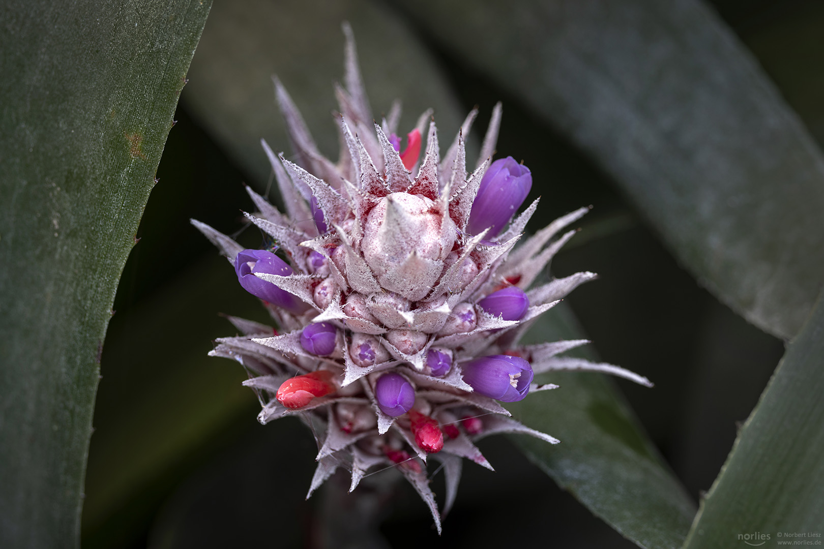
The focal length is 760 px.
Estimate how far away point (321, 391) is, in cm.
11.8
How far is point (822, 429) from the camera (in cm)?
12.4
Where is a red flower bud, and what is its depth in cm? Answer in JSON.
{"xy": [305, 389], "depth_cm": 11.6}
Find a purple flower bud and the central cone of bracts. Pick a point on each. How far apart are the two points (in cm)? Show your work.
Purple flower bud: pixel (499, 196), depth ≈ 12.1 cm
Central cone of bracts: pixel (399, 293), depth ≈ 11.1 cm
Difference in the image plane ≈ 2.2 cm
Depth difference = 12.1 - 11.1 = 1.0 cm
Total distance = sqrt(difference in the image plane^2 + depth difference^2) = sqrt(2.2^2 + 1.0^2) = 2.4 cm
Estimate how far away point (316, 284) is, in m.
0.12
